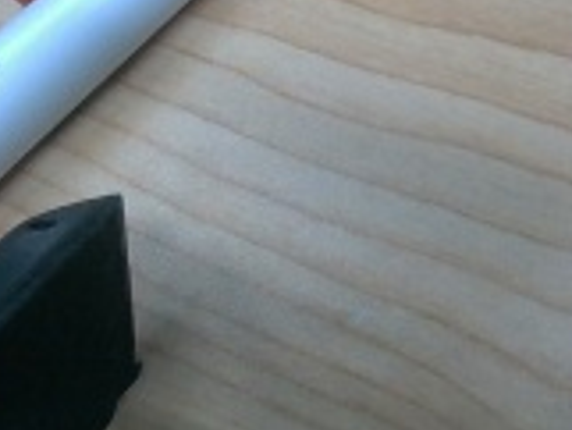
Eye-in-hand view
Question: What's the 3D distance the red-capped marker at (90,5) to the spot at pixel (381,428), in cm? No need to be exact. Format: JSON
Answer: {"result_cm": 7}

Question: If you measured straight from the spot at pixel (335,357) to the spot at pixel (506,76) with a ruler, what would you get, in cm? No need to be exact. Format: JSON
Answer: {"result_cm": 5}

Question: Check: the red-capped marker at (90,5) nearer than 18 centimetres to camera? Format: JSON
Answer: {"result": true}

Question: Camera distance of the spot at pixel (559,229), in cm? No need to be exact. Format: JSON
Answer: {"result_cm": 11}

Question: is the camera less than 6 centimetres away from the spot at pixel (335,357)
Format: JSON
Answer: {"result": false}

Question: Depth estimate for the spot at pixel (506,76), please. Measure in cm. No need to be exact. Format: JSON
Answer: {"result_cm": 12}

